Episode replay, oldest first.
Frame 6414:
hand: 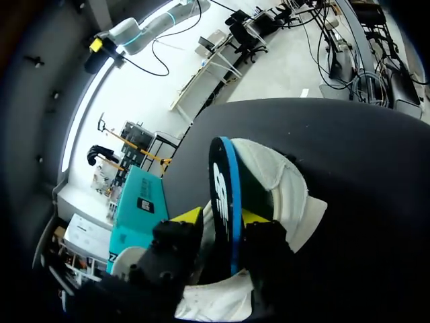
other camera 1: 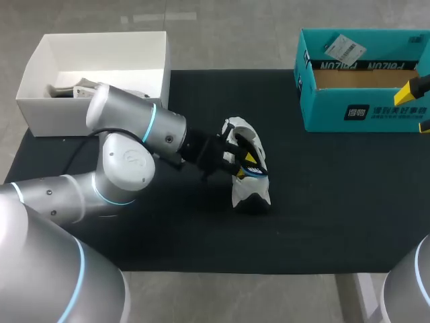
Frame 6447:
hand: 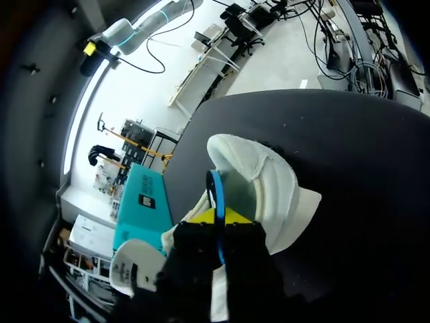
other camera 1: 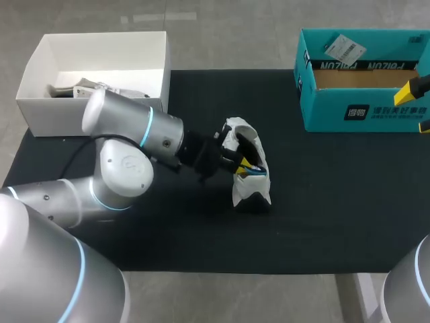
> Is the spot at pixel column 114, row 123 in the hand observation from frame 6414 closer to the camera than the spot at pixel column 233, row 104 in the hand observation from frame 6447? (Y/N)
N
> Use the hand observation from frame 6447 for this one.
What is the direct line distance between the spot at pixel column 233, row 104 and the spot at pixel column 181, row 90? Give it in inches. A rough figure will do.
approx. 89 inches
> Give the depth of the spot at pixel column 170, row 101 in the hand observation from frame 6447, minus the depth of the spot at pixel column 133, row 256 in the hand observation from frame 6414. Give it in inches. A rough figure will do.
99 inches
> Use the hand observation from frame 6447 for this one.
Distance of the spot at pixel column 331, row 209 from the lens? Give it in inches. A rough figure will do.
approx. 4 inches
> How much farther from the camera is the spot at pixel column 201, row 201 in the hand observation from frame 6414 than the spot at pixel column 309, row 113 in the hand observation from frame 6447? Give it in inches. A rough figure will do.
5 inches
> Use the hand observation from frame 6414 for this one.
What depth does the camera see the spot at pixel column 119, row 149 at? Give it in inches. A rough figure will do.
approx. 100 inches
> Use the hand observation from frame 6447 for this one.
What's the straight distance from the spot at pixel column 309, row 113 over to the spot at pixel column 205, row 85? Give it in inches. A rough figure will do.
approx. 132 inches
